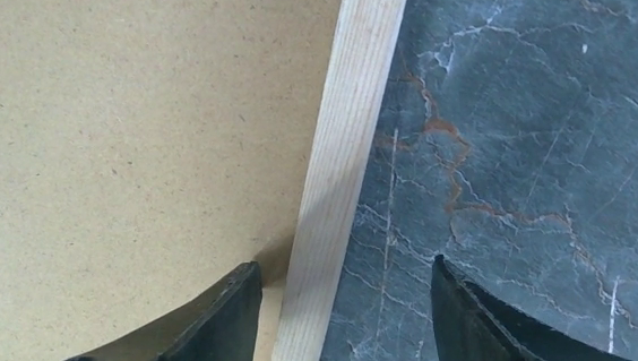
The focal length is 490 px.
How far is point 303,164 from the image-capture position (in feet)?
0.471

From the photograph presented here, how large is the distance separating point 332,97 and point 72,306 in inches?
4.33

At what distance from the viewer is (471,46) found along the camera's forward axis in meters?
0.138

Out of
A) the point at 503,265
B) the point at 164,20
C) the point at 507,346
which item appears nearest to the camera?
the point at 507,346

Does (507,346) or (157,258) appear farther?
(157,258)

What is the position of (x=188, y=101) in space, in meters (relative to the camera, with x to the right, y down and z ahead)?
(-0.036, -0.022, 0.141)

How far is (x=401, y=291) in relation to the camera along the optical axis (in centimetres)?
16.2

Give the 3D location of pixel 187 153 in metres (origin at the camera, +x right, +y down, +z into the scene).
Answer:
(-0.038, -0.008, 0.145)

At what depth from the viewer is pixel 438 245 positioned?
0.512 feet

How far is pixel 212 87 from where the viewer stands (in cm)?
13.9

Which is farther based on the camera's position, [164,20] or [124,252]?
[124,252]

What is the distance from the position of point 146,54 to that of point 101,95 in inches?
0.71

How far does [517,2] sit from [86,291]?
0.158m

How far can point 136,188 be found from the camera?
5.90 inches

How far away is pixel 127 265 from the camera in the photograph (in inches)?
6.21

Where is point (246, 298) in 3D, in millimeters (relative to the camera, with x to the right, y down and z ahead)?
(-18, 30, 124)

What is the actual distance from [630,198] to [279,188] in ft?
0.356

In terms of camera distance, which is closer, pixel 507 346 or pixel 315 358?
pixel 507 346

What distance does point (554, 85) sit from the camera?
13.9 cm

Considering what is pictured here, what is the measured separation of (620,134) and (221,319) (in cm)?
12.4

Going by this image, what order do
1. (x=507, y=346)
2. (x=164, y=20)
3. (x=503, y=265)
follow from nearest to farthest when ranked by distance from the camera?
(x=507, y=346) → (x=164, y=20) → (x=503, y=265)

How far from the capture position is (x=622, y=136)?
0.461 ft
